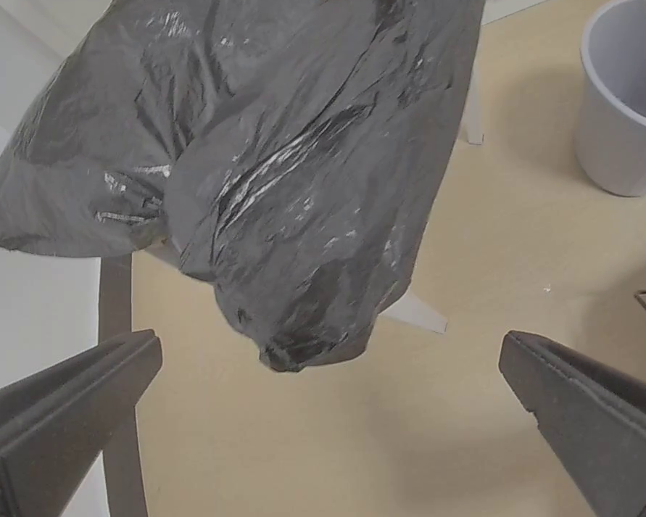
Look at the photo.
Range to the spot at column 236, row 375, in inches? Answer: around 27.6 in
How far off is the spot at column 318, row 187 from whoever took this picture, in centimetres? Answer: around 13.9 cm
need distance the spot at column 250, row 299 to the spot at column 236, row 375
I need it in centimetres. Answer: around 62.1 cm
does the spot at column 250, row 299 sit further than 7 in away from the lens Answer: no
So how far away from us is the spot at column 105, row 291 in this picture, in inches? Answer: around 31.2 in
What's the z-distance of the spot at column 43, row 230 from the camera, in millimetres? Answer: around 204 mm
